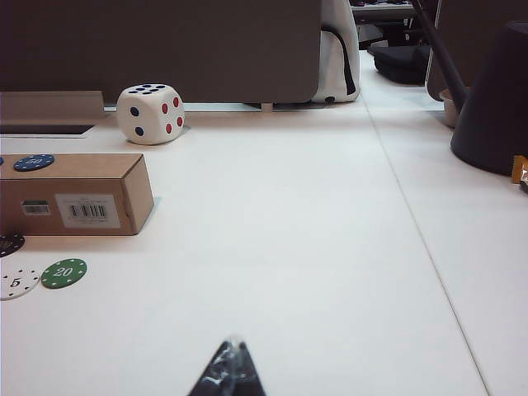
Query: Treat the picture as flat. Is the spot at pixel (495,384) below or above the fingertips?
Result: In the picture, the spot at pixel (495,384) is below the fingertips.
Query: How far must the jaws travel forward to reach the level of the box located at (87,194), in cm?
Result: The fingertips would draw level with the box located at (87,194) after a forward move of 25.6 cm.
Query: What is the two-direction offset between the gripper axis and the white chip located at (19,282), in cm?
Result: Aligning the claw with the white chip located at (19,282) in the end effector's frame takes 21.8 cm to the left and 16.0 cm down.
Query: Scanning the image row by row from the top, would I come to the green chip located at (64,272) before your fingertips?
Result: Yes.
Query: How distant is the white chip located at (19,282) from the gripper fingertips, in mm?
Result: The distance separating the white chip located at (19,282) from the fingertips is 325 mm.
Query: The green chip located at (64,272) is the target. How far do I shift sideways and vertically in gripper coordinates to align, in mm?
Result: The sideways and vertical offset from the gripper's axis to the green chip located at (64,272) is 183 mm to the left and 159 mm down.
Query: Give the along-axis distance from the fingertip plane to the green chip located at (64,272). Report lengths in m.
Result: The along-axis distance from the fingertips to the green chip located at (64,272) works out to 0.194 m.
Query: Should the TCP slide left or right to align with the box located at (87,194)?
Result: Aligning the TCP with the box located at (87,194) requires a shift to the left.
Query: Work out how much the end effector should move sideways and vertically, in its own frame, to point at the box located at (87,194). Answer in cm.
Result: To center the box located at (87,194) on the tool axis, the gripper moves 17.8 cm to the left and 11.2 cm down.
